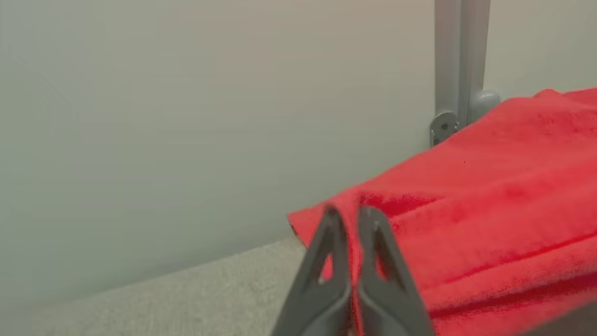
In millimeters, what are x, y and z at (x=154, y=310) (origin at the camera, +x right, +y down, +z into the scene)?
(-70, 70, 232)

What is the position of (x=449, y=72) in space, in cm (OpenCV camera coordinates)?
(16.3, -10.4, 49.4)

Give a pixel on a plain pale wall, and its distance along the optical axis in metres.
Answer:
(12,39), 0.412 metres

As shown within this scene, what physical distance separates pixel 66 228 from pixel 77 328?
1.041 feet

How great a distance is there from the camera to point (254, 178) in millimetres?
529

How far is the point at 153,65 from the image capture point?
444mm

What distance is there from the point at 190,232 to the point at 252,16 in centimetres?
25.7

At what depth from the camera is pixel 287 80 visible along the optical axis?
1.545 feet

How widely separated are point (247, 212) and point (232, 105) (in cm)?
13.5

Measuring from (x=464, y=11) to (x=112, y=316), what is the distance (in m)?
0.413

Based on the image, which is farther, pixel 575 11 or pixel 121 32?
pixel 575 11

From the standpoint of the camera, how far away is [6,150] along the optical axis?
1.532ft

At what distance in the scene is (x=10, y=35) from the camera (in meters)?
0.410

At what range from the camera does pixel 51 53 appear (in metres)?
0.424

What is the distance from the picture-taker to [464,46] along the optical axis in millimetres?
481

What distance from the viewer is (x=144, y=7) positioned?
41.4cm
